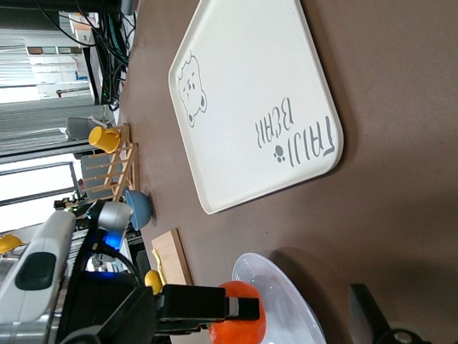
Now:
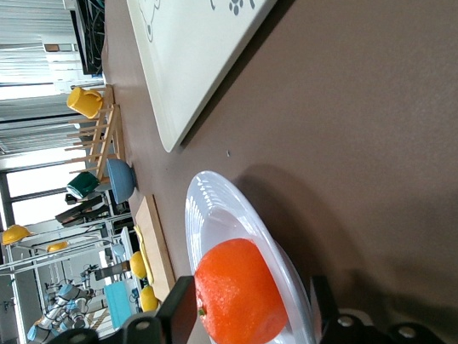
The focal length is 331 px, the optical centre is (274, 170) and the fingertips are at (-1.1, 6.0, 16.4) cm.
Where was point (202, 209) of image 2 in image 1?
[246, 277]
